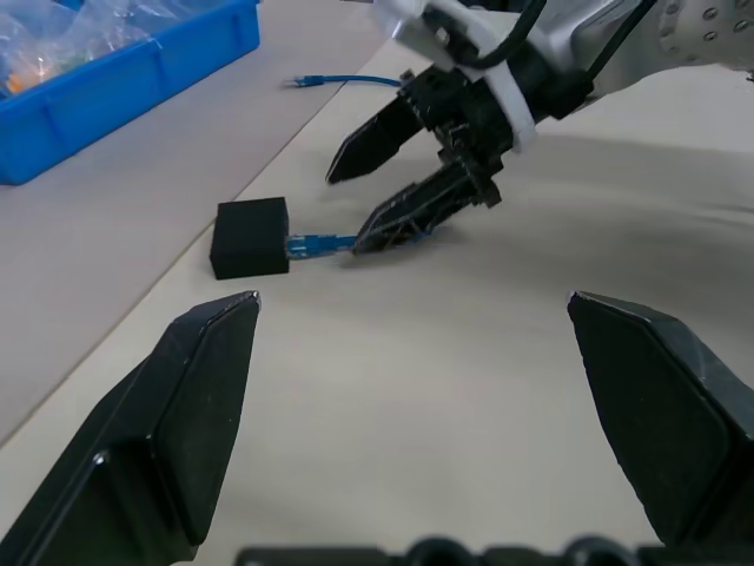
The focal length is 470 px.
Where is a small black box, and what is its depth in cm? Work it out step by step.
Position in the image: (250, 241)
Edge pixels: (212, 242), (288, 234)
Size in the image = sqrt((288 - 212)^2 + (242 - 234)^2) = 76 px
Actual size: about 4.4 cm
Distance = focal length * actual size / size in the image = 470 * 4.4 / 76 = 27.2 cm
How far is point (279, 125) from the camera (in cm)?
39.7
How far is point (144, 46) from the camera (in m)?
0.384
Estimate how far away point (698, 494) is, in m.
0.065
